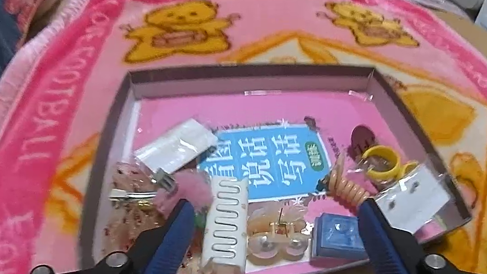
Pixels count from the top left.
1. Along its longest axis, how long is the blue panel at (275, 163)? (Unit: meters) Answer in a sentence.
The estimate for the length of the blue panel at (275, 163) is 0.119 m.
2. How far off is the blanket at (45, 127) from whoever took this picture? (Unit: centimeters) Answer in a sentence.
Relative to the camera, the blanket at (45, 127) sits at a depth of 25.4 cm.
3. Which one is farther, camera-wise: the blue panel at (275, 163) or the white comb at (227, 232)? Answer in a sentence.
Comparing the white comb at (227, 232) and the blue panel at (275, 163), the more distant object is the blue panel.
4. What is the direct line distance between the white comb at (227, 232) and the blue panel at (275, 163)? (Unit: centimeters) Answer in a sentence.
Going straight from the white comb at (227, 232) to the blue panel at (275, 163) covers 9.9 cm.
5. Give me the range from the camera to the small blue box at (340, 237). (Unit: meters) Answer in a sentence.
Measured from the camera, the small blue box at (340, 237) is 0.187 m away.
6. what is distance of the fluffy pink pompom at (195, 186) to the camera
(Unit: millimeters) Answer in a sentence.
From where the picture was taken, the fluffy pink pompom at (195, 186) is about 173 mm away.
